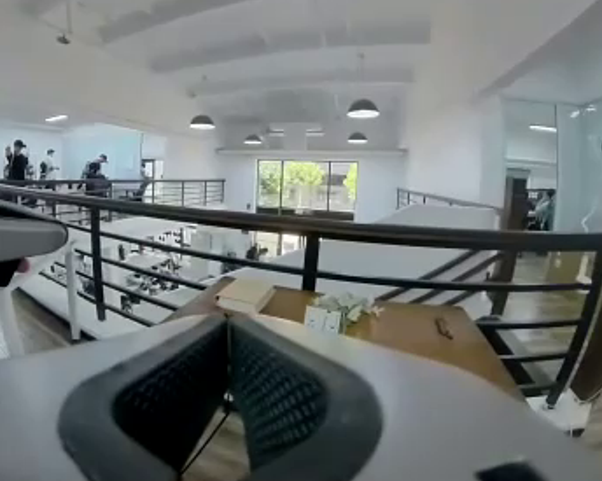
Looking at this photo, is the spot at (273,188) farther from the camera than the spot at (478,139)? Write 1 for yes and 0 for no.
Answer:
1
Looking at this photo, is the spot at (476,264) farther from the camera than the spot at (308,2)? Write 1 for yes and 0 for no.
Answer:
0
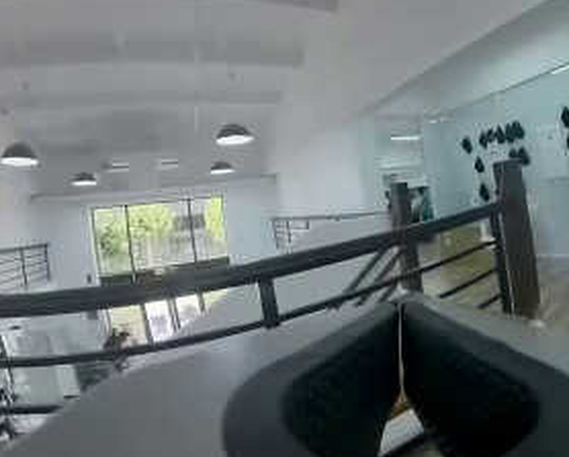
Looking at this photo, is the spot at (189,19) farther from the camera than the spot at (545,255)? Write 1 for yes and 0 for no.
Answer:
1
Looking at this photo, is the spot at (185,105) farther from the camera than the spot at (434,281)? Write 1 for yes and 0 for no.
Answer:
1
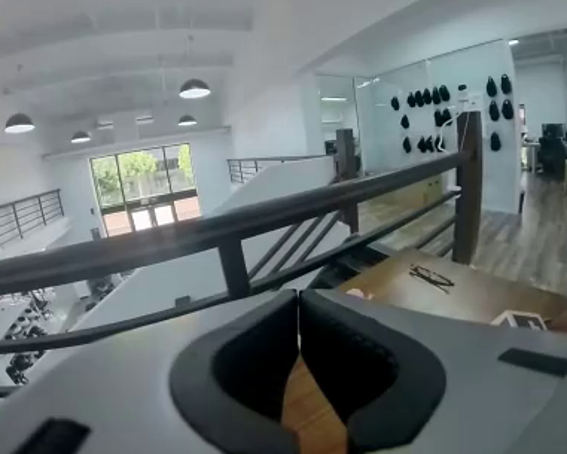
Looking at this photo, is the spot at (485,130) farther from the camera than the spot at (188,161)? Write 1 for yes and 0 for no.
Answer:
0
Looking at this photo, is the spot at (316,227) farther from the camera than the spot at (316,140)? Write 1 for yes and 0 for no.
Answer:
0
